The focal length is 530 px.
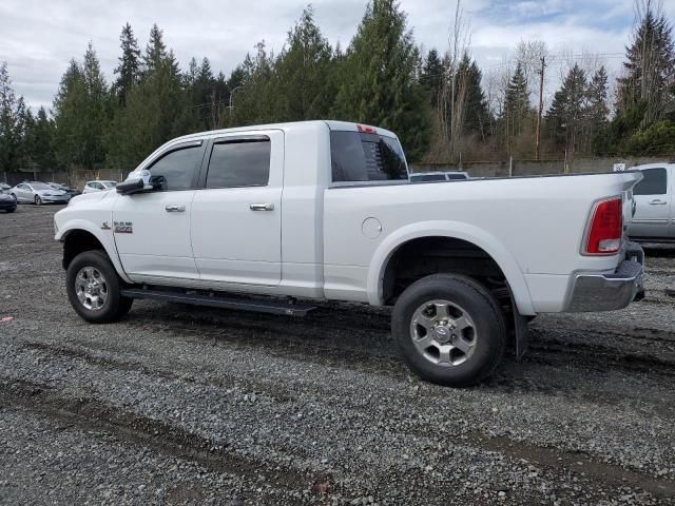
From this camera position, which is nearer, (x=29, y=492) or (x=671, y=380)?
(x=29, y=492)

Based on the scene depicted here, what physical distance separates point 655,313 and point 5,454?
21.3 feet

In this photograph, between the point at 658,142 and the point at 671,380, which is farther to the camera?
the point at 658,142

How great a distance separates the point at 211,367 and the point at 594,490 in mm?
3068

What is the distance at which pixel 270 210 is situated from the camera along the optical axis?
4.71 m

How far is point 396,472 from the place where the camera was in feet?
9.73

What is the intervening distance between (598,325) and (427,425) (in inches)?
125

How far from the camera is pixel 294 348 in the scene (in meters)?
5.13

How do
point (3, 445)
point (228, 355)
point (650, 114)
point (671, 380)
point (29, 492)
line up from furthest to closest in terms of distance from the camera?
point (650, 114) → point (228, 355) → point (671, 380) → point (3, 445) → point (29, 492)

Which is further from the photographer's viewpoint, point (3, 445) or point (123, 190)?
point (123, 190)

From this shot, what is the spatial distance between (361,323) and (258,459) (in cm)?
289

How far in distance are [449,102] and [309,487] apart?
156 feet

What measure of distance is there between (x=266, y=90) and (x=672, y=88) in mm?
25125

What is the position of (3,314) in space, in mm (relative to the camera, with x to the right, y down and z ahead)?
(-4241, 784, 6777)

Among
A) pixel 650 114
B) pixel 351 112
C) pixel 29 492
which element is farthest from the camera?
pixel 650 114

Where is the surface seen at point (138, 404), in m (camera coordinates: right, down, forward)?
(-1.45, 1.10, 3.89)

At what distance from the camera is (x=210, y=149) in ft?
17.5

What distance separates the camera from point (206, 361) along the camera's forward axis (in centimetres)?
480

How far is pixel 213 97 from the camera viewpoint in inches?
2731

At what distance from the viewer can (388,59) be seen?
24391 mm

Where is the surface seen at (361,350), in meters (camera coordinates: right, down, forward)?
(0.22, 0.92, 5.02)

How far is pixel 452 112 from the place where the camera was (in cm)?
3709

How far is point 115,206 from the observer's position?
19.1 ft
